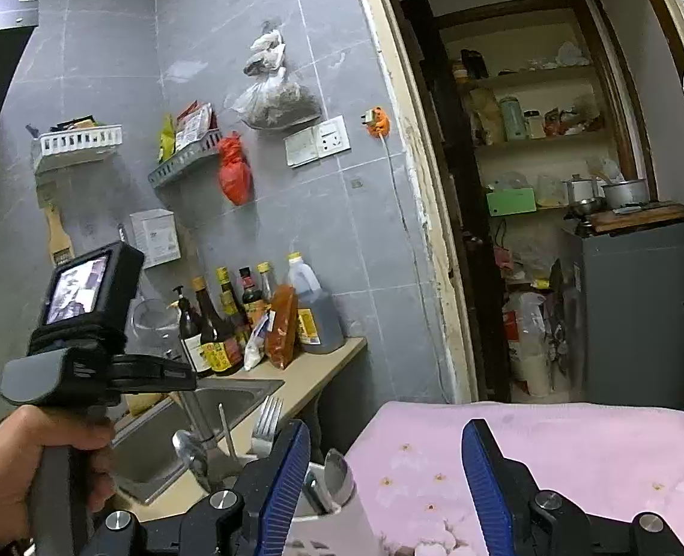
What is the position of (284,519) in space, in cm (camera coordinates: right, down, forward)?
(-1.5, 5.7, 7.5)

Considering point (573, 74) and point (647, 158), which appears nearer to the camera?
point (647, 158)

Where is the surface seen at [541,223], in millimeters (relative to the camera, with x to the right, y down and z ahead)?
(1083, -335, 1818)

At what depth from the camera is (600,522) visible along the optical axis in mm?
55

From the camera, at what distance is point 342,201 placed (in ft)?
2.840

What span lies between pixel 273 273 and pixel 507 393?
4.186 feet

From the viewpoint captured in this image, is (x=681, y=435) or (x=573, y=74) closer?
(x=681, y=435)

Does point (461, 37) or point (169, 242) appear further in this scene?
point (461, 37)

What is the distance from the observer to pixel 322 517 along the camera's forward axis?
0.226 m

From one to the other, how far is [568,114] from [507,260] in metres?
0.914

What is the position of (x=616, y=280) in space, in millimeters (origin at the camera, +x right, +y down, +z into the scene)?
(817, -24, 889)

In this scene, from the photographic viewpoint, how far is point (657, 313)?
84.1 cm

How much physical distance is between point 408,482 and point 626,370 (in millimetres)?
1008

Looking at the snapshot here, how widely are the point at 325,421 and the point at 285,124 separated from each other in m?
0.844

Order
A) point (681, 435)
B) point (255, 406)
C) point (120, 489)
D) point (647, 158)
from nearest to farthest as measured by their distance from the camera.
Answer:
point (681, 435) < point (120, 489) < point (255, 406) < point (647, 158)

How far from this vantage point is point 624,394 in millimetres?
936

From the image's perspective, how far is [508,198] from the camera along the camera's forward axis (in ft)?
5.620

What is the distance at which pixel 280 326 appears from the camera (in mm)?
880

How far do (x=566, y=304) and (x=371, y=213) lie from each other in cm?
108.3

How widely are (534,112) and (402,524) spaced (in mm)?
2040

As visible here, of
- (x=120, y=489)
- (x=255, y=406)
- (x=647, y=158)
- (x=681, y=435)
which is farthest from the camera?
(x=647, y=158)

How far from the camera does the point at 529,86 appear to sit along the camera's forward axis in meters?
1.663

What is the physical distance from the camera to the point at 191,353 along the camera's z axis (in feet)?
3.096
